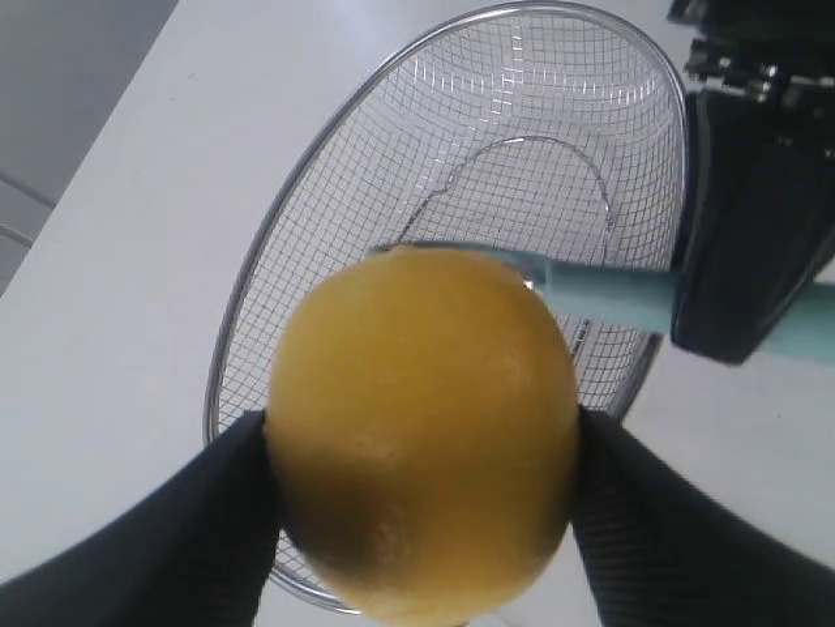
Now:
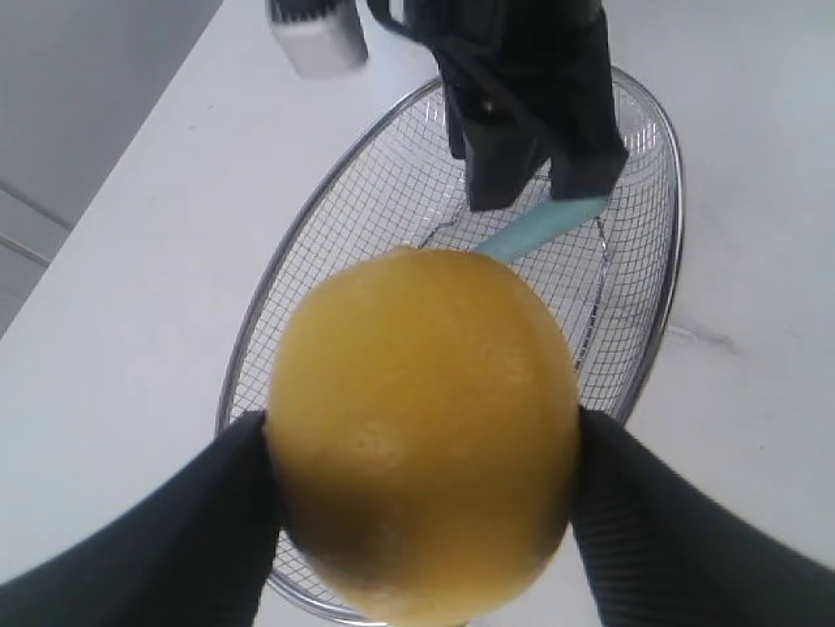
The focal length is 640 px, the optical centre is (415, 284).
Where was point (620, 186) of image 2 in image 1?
[623, 144]
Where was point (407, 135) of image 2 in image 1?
[395, 97]
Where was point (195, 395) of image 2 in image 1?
[185, 377]
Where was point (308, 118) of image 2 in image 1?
[291, 83]
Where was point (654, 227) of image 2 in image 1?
[660, 187]
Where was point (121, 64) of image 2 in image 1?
[96, 35]
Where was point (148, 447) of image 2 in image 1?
[139, 433]
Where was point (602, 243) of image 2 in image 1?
[605, 206]
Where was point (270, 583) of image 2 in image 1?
[270, 576]
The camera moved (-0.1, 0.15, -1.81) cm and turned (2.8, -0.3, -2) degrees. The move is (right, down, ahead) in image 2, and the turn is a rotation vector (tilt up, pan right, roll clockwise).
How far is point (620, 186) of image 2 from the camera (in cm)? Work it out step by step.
Match in image 1: (623, 144)
Lens distortion: small
With the camera's turn undone = (623, 144) rotated by (-2.8, 0.3, 2) degrees = (629, 184)
Disparity in x = 629 − 620 = 9 px, too small to triangulate
Depth ≈ 36.8 cm
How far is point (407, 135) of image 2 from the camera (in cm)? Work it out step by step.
Match in image 1: (395, 97)
Lens distortion: small
With the camera's turn undone = (395, 97) rotated by (-2.8, 0.3, 2) degrees = (405, 130)
Disparity in y = 130 − 135 = -5 px, too small to triangulate
Depth ≈ 40.2 cm
